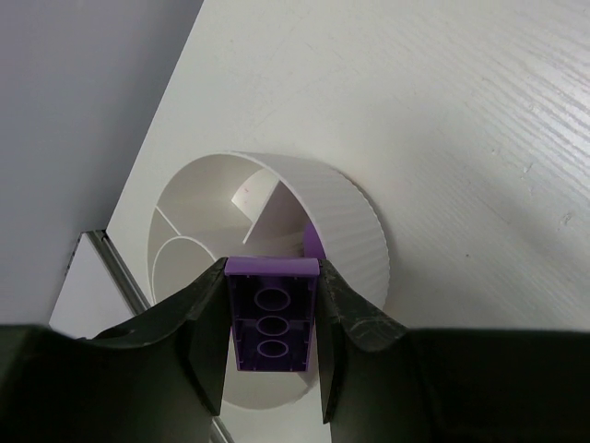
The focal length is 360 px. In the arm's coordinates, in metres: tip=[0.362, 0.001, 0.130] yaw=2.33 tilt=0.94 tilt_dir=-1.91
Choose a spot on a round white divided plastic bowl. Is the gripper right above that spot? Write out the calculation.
Round white divided plastic bowl: at (346, 232)
Going straight down, the gripper lands at: (374, 237)
Error right in the image: about 0.010 m (as if seen from straight overhead; perspective puts the point's pixel left of the landing spot)
Error up in the image: about 0.010 m
Image right, in the arm's axes = (cos(yaw), sin(yaw)) = (cos(2.33), sin(2.33)) = (-0.688, 0.725)
Image up, in the arm's axes = (-sin(yaw), cos(yaw)) = (-0.725, -0.688)
Move = error right * image right + error up * image up = 0.010 * (-0.688, 0.725) + 0.010 * (-0.725, -0.688) = (-0.014, 0.000) m
Goal = tip + move = (0.362, 0.001) + (-0.014, 0.000) = (0.348, 0.001) m
Distance to move = sqrt((-0.014)^2 + 0.000^2) = 0.014 m
Lined up (within 0.02 m)? 0.014 < 0.02, so yes
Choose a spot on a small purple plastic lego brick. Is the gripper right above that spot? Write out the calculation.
Small purple plastic lego brick: at (274, 318)
Going straight down, the gripper lands at: (374, 237)
Error right in the image: about 0.006 m (as if seen from straight overhead; perspective puts the point's pixel left of the landing spot)
Error up in the image: about -0.018 m
Image right, in the arm's axes = (cos(yaw), sin(yaw)) = (cos(2.33), sin(2.33)) = (-0.688, 0.725)
Image up, in the arm's axes = (-sin(yaw), cos(yaw)) = (-0.725, -0.688)
Move = error right * image right + error up * image up = 0.006 * (-0.688, 0.725) + (-0.018) * (-0.725, -0.688) = (0.009, 0.017) m
Goal = tip + move = (0.362, 0.001) + (0.009, 0.017) = (0.371, 0.018) m
Distance to move = sqrt(0.009^2 + 0.017^2) = 0.019 m
Lined up (within 0.02 m)? 0.019 < 0.02, so yes
